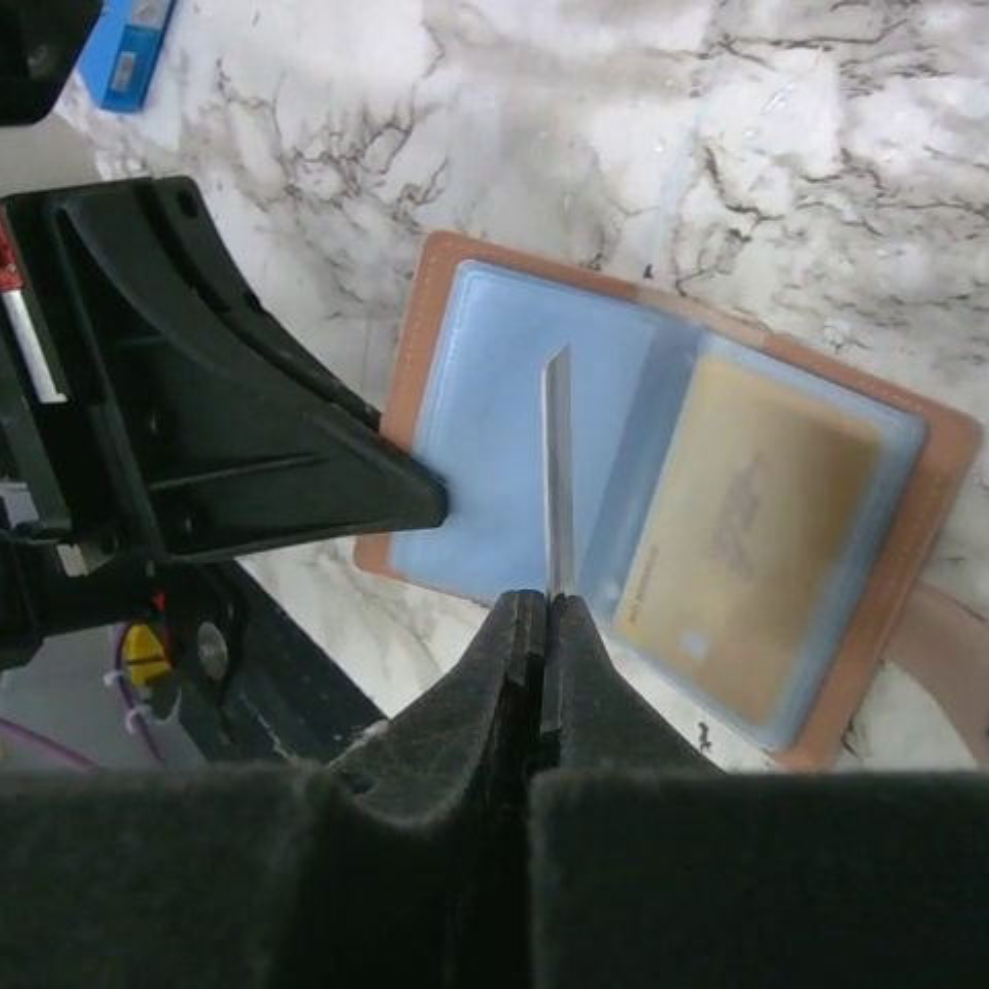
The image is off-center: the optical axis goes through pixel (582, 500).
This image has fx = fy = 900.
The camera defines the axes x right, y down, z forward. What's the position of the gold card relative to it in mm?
(46, -8, 222)
